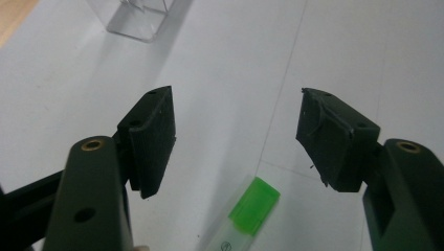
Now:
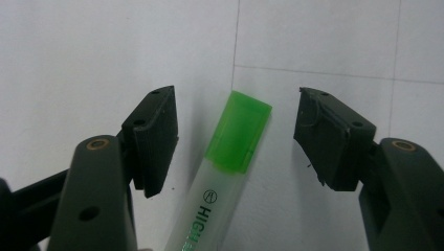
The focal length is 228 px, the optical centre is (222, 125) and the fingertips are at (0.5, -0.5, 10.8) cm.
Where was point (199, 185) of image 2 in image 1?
[220, 236]
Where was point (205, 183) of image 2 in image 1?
[224, 237]
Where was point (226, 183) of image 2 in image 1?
[240, 239]
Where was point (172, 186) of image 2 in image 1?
[197, 234]
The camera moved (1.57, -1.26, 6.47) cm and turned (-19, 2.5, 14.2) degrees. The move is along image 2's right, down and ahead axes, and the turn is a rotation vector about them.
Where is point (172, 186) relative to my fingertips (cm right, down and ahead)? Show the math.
Match in image 1: (197, 234)
Lens distortion: small
Corrected for the turn = (197, 234) rotated by (19, -2.5, -14.2) degrees = (206, 156)
Shift in x = 206 - 172 = 34 px
Pixels from centre = 206 - 222 = -16 px
Depth = (focal length * move right - pixels from centre * move ahead) / shift = (228 * 1.57 - (-16) * 6.47) / 34 = (357.96 - (-103.52)) / 34 = 461.48 / 34 = 13.6 cm
Right of the camera = (x - centre x) * depth / focal length = (172 - 222) * 13.6 / 228 = -3.0 cm
Down from the camera = (y - centre y) * depth / focal length = (186 - 125) * 13.6 / 228 = 3.6 cm
From the fingertips = (right, down, depth) - fingertips = (-3.0, 3.6, 13.6) - (0.5, -0.5, 10.8) = (-3.5, 4.1, 2.8) cm
Between the fingers? no
